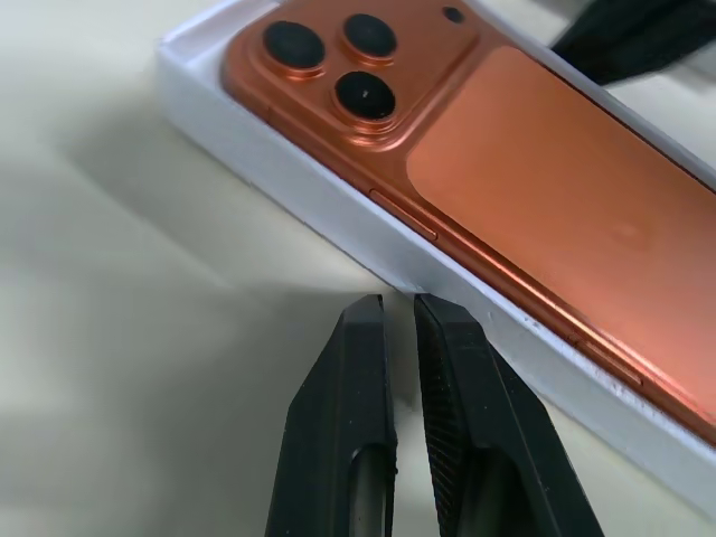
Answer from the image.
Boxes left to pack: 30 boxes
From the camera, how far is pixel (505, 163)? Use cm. 10.1
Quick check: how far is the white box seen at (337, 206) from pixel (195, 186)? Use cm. 3.5
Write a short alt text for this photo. Gripper beside an orange phone in a white box
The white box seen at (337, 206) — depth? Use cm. 9.5
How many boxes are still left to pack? 30 boxes
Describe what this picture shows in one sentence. A dark gripper points toward an open white box on a pale surface, with a copper-orange phone lying in the box with its three camera lenses facing up.
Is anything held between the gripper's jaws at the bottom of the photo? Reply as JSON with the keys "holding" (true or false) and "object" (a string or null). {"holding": false, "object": null}
